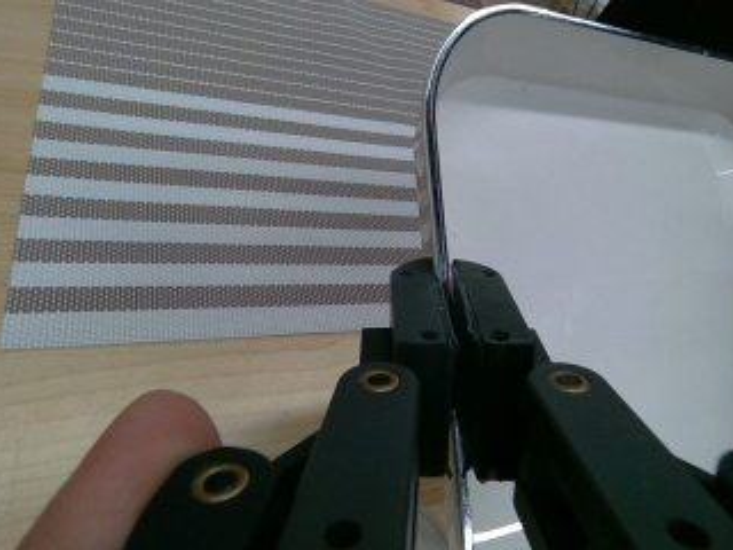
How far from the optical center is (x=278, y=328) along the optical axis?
22.4cm

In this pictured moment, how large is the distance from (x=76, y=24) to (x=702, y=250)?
1.088 ft

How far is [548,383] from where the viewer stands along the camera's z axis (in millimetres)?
69

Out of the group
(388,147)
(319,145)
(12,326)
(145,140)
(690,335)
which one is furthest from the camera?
(388,147)

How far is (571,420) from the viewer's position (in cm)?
6.1

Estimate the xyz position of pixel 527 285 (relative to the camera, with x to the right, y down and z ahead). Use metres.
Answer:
(0.052, 0.003, 0.156)

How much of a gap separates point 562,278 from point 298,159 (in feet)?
0.573

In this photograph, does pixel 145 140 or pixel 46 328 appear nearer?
pixel 46 328

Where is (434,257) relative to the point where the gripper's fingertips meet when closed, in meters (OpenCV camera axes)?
(-0.002, -0.011, -0.004)

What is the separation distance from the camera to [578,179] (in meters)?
0.171

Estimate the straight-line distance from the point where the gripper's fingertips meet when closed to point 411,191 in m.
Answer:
0.200

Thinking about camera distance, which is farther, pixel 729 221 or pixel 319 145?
pixel 319 145

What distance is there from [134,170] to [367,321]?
0.133 meters

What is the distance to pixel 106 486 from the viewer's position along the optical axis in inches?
2.21

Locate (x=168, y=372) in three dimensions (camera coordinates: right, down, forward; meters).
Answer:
(-0.077, 0.038, 0.199)

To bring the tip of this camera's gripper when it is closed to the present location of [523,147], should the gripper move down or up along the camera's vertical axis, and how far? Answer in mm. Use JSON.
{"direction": "up", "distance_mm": 51}

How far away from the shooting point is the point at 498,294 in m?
0.092

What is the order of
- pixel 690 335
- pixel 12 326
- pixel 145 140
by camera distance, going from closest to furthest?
pixel 690 335 < pixel 12 326 < pixel 145 140

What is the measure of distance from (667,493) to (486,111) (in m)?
0.141

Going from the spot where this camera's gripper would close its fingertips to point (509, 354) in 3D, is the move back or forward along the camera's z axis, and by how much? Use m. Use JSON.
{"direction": "back", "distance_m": 0.037}

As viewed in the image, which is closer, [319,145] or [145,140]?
[145,140]

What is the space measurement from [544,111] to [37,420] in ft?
0.676

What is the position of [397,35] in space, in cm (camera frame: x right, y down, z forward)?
(2.6, -19.3, 40.0)

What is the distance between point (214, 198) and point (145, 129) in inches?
2.08

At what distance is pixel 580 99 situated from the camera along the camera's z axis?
0.589ft

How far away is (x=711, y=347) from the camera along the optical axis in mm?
167

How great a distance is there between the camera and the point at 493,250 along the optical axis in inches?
6.04
